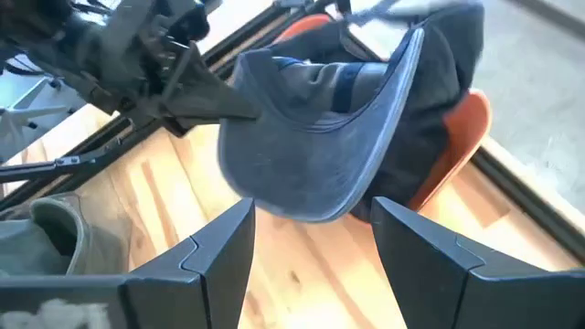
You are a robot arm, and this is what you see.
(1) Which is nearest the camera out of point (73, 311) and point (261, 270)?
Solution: point (73, 311)
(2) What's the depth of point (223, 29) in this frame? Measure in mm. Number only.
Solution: 603
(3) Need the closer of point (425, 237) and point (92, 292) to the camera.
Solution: point (92, 292)
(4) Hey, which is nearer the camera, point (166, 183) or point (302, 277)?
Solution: point (302, 277)
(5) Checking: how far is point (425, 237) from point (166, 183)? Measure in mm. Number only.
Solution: 508
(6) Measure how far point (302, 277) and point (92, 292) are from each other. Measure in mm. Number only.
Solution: 391
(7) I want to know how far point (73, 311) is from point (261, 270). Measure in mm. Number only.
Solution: 403
